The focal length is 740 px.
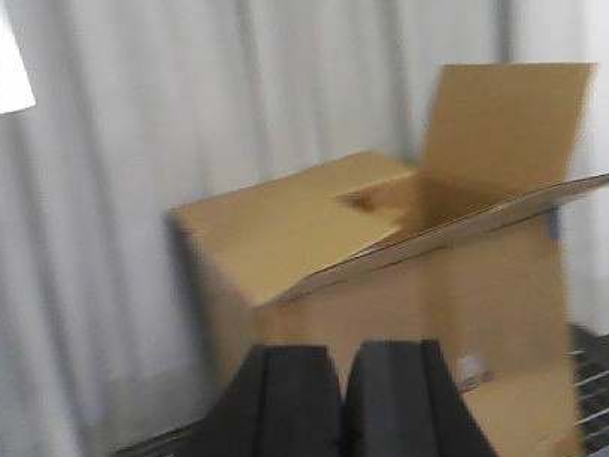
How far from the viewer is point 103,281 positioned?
1540mm

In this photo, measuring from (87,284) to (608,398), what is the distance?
41.18 inches

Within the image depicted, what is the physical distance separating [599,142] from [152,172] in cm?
100.3

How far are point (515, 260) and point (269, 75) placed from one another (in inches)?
27.92

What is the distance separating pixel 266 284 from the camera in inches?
38.74

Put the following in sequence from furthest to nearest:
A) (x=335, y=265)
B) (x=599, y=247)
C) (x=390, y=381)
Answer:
(x=599, y=247), (x=335, y=265), (x=390, y=381)

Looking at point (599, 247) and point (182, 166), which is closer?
point (182, 166)

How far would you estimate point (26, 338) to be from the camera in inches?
54.85

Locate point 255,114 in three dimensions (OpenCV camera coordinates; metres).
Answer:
(-0.103, -0.244, 1.570)

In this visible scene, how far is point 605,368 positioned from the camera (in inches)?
58.90

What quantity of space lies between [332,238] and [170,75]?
62.0cm

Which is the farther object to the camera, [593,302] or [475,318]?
[593,302]

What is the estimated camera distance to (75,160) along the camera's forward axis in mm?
1450

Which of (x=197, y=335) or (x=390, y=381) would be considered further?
(x=197, y=335)

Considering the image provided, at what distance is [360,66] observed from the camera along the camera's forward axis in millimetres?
1611

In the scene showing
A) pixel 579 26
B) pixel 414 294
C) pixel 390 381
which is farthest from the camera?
pixel 579 26

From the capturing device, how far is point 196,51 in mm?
1492

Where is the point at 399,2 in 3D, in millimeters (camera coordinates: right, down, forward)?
(196, -469, 1505)

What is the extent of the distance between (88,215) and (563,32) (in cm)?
109.9

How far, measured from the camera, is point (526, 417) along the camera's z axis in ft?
3.823

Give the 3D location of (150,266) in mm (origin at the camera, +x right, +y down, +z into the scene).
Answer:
(-324, 80, 1573)

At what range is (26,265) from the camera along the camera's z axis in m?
1.383

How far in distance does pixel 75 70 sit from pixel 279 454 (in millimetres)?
1446
